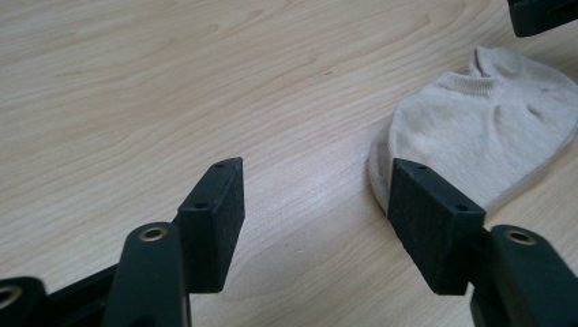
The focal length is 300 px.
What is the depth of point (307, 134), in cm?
20.3
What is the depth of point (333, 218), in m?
0.169
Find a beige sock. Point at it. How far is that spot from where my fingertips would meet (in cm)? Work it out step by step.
Where the fingertips would meet: pixel (314, 183), depth: about 11.4 cm
Beige sock: pixel (484, 126), depth: about 18.5 cm
Forward = object depth - fingertip depth = 18.5 - 11.4 = 7.1 cm
Right of the fingertips: about 11.3 cm
Down from the fingertips: about -3.1 cm
Distance = sqrt(forward^2 + right^2 + down^2) = sqrt(7.1^2 + 11.3^2 + (-3.1)^2) = 13.7 cm
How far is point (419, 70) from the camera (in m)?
0.241
